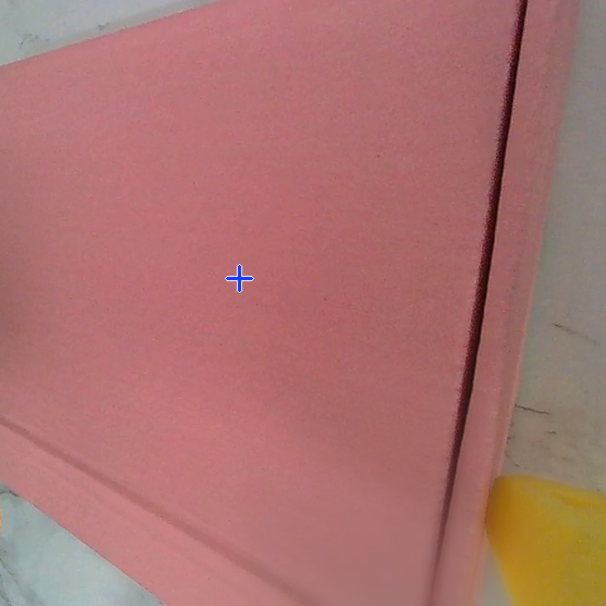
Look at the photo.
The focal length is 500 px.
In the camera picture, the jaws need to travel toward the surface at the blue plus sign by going up.
